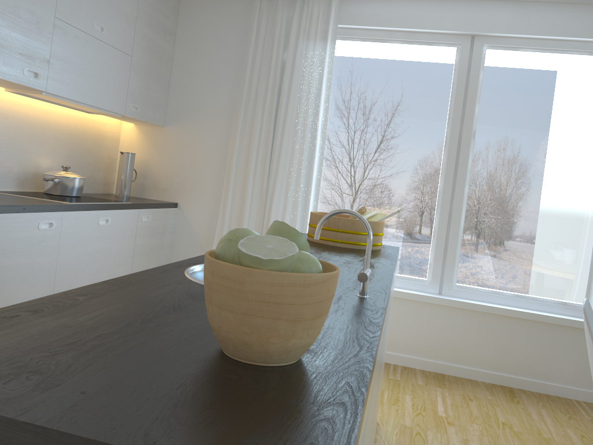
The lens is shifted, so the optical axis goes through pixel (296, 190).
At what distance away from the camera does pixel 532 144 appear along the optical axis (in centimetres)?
368

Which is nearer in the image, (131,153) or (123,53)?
(123,53)

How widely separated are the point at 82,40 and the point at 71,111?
736 millimetres

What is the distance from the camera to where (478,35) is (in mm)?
3736

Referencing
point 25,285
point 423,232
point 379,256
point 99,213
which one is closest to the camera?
point 379,256

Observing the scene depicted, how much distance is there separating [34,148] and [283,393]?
3.23 m

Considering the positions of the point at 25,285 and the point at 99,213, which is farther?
the point at 99,213

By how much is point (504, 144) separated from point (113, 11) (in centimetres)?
285

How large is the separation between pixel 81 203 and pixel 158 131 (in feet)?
4.49

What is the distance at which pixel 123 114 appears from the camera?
3.59m

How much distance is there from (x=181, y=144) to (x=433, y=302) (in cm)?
230

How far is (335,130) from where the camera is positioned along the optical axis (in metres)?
3.99

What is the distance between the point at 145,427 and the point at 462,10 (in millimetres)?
3797

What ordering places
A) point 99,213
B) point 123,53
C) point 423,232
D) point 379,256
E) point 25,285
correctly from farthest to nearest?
point 423,232, point 123,53, point 99,213, point 25,285, point 379,256

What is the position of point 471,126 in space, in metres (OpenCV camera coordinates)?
(1.28, -0.47, 3.74)

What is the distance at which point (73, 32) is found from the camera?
2.99 m

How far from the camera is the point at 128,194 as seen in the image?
160 inches

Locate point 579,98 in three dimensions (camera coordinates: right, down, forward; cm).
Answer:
(200, -65, 362)

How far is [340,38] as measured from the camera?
13.0ft

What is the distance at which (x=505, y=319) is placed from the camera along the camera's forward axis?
3606 millimetres

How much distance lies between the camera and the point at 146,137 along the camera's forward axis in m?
4.24

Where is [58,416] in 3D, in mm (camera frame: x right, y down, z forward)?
(-237, 226, 510)

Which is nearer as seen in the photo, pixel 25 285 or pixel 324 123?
pixel 25 285
